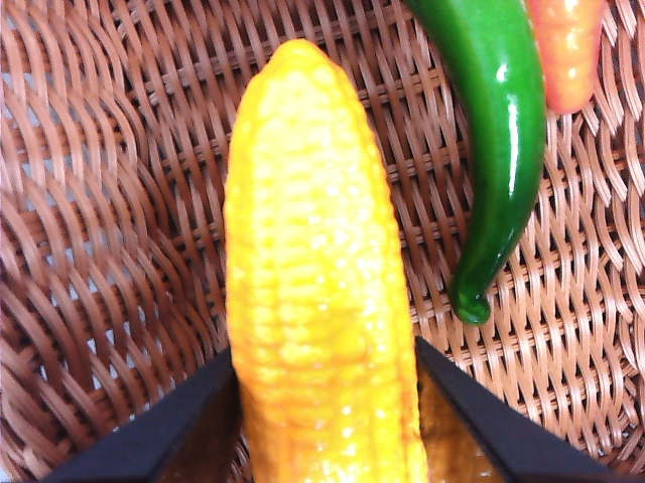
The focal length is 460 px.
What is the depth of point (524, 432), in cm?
7.6
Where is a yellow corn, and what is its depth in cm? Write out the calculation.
Pixel: (313, 283)
Endpoints: (226, 280), (401, 255)
Size in the image = sqrt((401 - 226)^2 + (280 - 255)^2) = 177 px
True size ≈ 3.7 cm
Distance = focal length * true size / size in the image = 460 * 3.7 / 177 = 9.6 cm
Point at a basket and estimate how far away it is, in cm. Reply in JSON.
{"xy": [102, 201], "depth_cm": 12.9}
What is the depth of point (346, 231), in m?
0.091
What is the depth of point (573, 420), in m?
0.156
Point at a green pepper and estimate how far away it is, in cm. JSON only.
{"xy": [504, 151], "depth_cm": 12.3}
